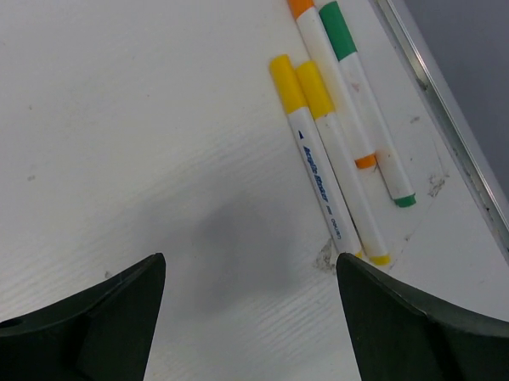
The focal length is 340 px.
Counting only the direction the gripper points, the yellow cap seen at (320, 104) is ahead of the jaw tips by 8.0 cm.
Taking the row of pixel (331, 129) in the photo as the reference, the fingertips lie below it.
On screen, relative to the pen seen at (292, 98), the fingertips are lower.
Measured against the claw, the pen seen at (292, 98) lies right.
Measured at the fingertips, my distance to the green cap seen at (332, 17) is 13.5 cm.
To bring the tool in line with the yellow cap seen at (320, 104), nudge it right.
